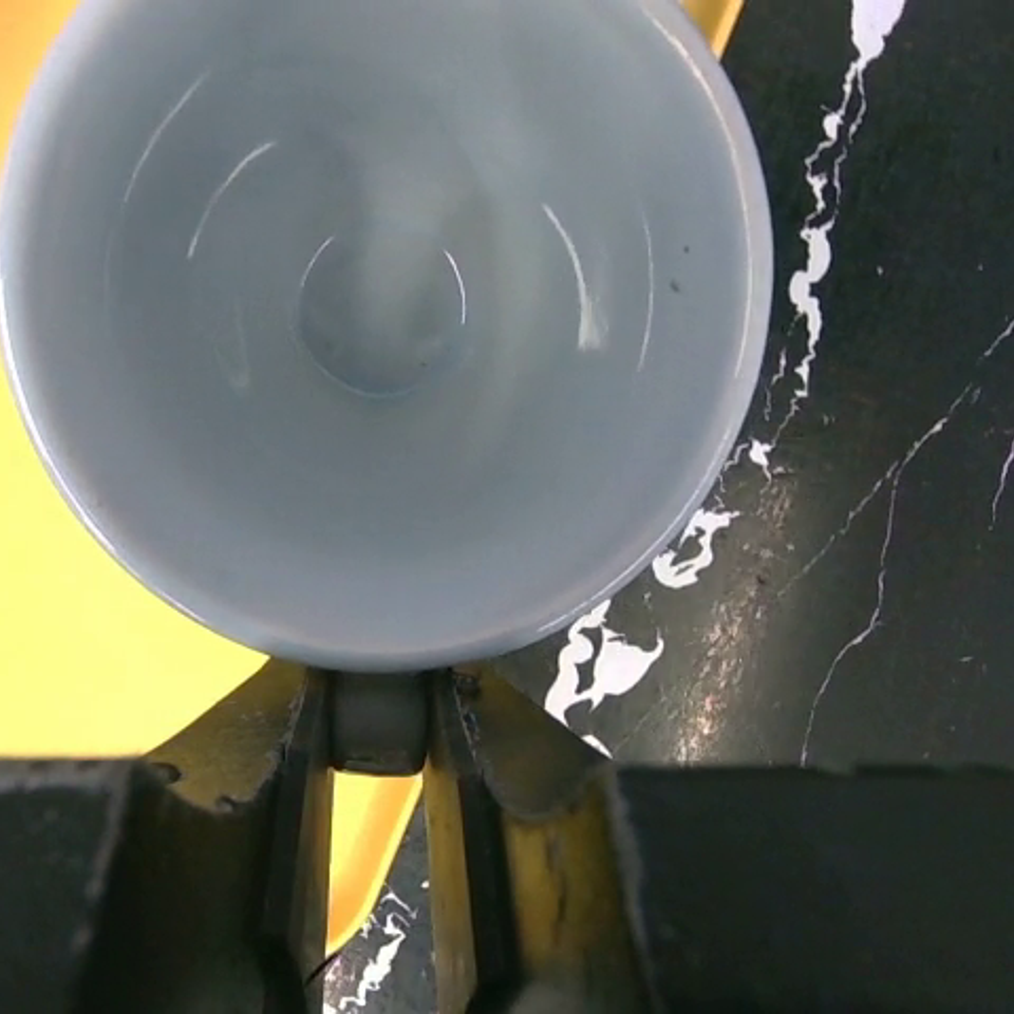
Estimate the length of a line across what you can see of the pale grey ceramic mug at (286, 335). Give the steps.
Actual size ≈ 8.4 cm
Opposite edges: (3, 335), (763, 335)
Apparent size = 763 - 3 = 760 px
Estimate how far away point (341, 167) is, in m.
0.11
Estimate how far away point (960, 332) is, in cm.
18.2
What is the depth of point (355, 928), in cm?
20.6
